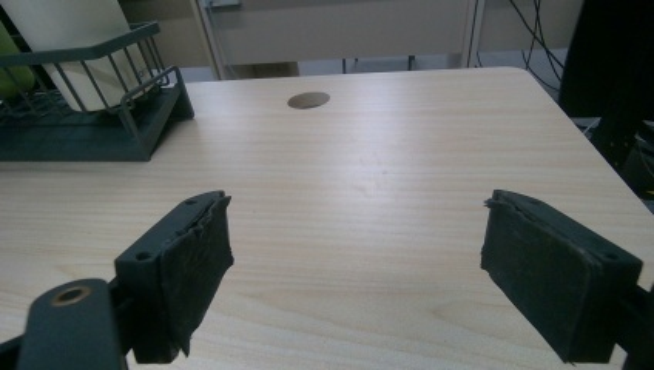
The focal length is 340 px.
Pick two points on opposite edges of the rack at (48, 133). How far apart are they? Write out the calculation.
True size ≈ 10.4 cm
Opposite edges: (76, 48), (102, 159)
Size in pixels = sqrt((102 - 76)^2 + (159 - 48)^2) = 114 px
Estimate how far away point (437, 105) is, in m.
0.347
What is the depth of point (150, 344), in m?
0.067
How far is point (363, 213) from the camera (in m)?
0.226
